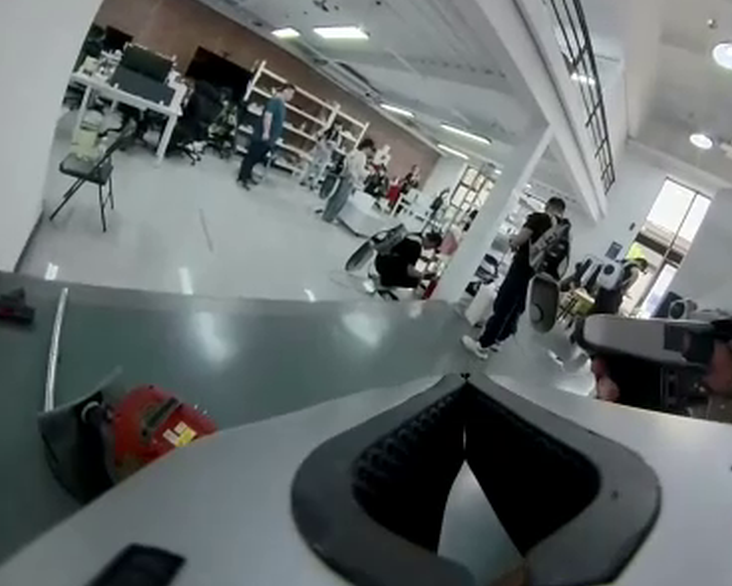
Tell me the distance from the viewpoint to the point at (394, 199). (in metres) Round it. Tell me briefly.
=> 5.8 m or so.
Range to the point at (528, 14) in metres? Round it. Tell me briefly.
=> 1.4 m.
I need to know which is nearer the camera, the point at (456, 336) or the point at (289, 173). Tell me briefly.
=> The point at (456, 336), I think.
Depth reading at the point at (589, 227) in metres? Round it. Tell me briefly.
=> About 6.1 m.
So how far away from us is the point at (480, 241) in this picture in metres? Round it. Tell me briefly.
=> Maybe 3.2 m.
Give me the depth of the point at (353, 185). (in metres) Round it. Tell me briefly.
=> About 5.1 m.
